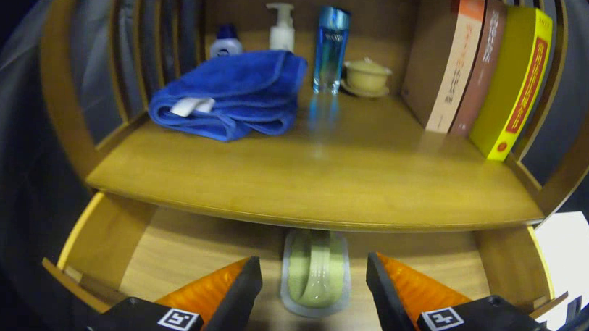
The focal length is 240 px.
In terms of distance to the camera, which is greater: the point at x=385, y=287 or the point at x=115, y=158? Use a full sentence.
In this photo, of the point at x=385, y=287 and the point at x=115, y=158, the more distant one is the point at x=115, y=158.
In terms of distance to the camera, which is greater: the point at x=153, y=174 or the point at x=240, y=21? Use a full sentence.
In this photo, of the point at x=153, y=174 and the point at x=240, y=21, the more distant one is the point at x=240, y=21.
In terms of distance to the camera, which is greater: the point at x=514, y=191 or the point at x=495, y=104? Use a full sentence.
In this photo, of the point at x=514, y=191 and the point at x=495, y=104, the more distant one is the point at x=495, y=104.
